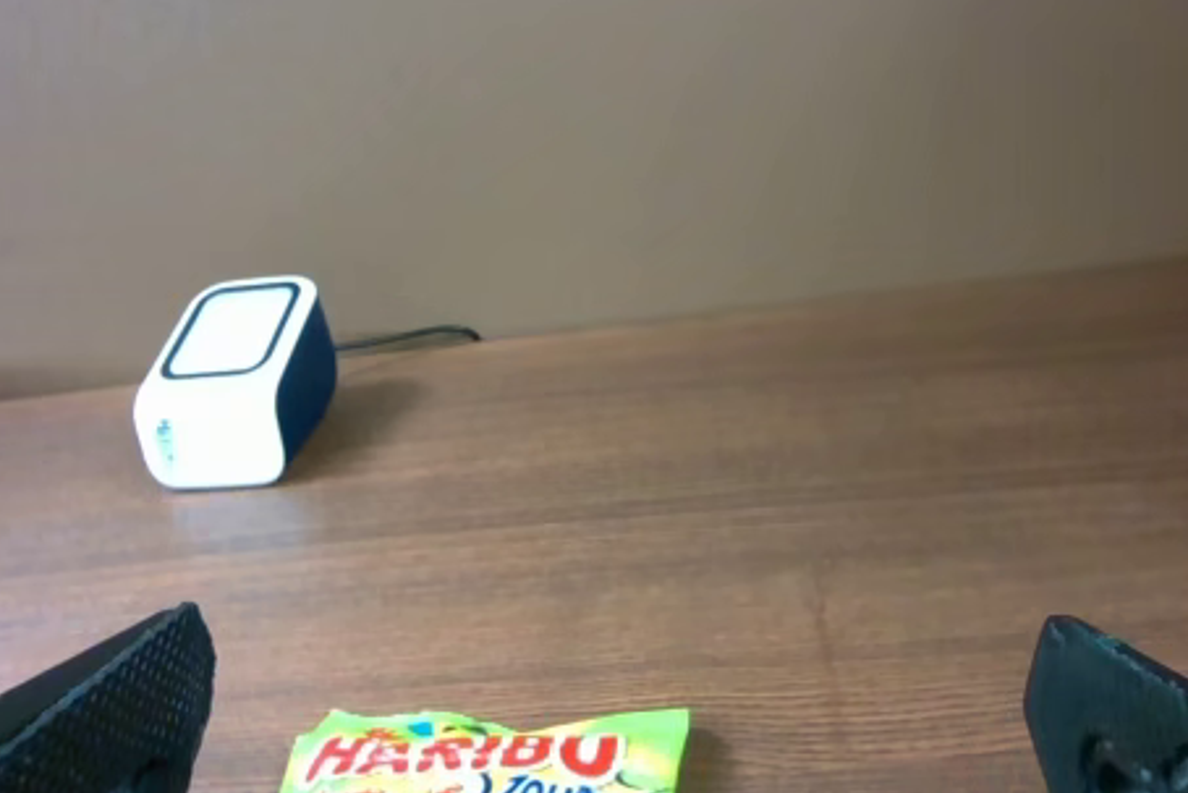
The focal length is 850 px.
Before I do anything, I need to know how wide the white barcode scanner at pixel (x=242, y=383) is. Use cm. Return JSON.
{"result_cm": 11.2}

